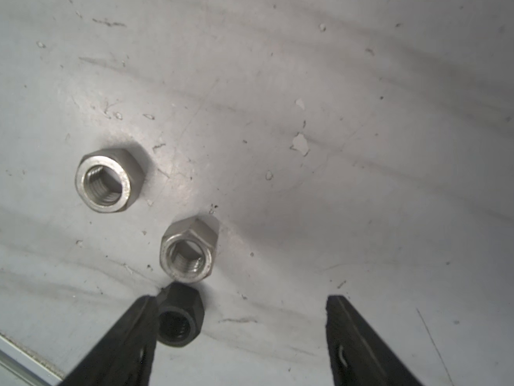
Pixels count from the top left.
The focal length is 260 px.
**How far to the side of the end effector does the silver nut at pixel 188,249 lie?
Options: left by 2.5cm | right by 2.5cm**
left by 2.5cm

**State the gripper-frame displacement from the fingertips to the black nut at pixel 179,319.
Options: left by 3.0cm, up by 2.9cm, forward by 1.6cm | right by 3.0cm, up by 2.9cm, forward by 1.6cm | left by 3.0cm, down by 2.9cm, forward by 1.6cm | right by 3.0cm, down by 2.9cm, forward by 1.6cm**
left by 3.0cm, down by 2.9cm, forward by 1.6cm

**how far away is the silver nut at pixel 188,249 from the camera in this shot
Options: 8.0cm | 11.9cm**
11.9cm

